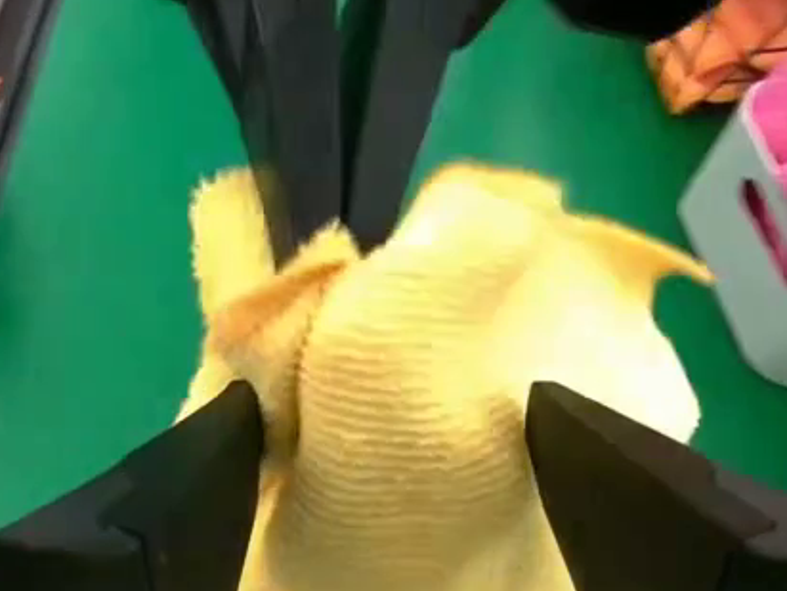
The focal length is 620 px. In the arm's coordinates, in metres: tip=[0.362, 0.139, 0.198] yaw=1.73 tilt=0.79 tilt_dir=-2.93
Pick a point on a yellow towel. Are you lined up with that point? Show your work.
Yellow towel: pixel (392, 345)
Spot straight below the gripper: (397, 419)
Error right in the picture ≈ -0.001 m
Error up in the picture ≈ 0.006 m
Picture right, in the arm's axes = (cos(yaw), sin(yaw)) = (cos(1.73), sin(1.73)) = (-0.159, 0.987)
Picture up, in the arm's axes = (-sin(yaw), cos(yaw)) = (-0.987, -0.159)
Move = error right * picture right + error up * picture up = -0.001 * (-0.159, 0.987) + 0.006 * (-0.987, -0.159) = (-0.006, -0.002) m
Goal = tip + move = (0.362, 0.139) + (-0.006, -0.002) = (0.356, 0.137) m
Length of the move = sqrt((-0.006)^2 + (-0.002)^2) = 0.006 m
Lined up (within 0.02 m)? 0.006 < 0.02, so yes
